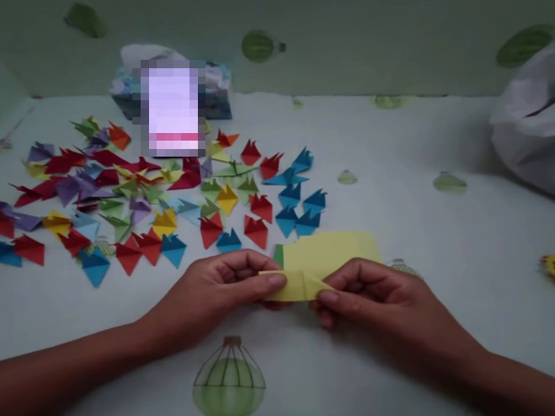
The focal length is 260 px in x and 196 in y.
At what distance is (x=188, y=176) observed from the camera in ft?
1.186

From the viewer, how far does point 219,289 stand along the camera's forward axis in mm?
179

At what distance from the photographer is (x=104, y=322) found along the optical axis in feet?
0.720

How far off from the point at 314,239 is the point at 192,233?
14.5cm

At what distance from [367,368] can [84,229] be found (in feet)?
1.194

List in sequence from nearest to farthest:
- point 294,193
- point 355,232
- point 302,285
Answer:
point 302,285, point 355,232, point 294,193

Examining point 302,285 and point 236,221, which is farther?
point 236,221

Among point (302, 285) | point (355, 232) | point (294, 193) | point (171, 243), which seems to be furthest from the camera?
point (294, 193)

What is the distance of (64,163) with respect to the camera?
368 mm

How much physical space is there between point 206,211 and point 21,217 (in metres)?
0.230

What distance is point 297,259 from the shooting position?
281 millimetres

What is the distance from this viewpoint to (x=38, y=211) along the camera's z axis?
0.319 m

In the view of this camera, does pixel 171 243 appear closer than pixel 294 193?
Yes

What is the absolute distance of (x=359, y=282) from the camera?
213 millimetres

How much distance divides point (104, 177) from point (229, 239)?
0.216 metres

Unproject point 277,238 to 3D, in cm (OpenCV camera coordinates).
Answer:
(0.0, 4.7, 30.6)

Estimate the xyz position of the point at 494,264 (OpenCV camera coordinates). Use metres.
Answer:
(0.237, 0.083, 0.296)

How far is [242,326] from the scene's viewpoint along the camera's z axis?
23.1 centimetres

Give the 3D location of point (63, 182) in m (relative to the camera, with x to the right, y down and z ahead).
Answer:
(-0.276, -0.045, 0.329)

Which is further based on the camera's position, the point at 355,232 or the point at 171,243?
the point at 355,232

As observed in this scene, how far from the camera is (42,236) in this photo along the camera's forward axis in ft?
0.960

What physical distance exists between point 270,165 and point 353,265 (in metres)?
0.225

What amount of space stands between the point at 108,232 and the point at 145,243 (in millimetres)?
58
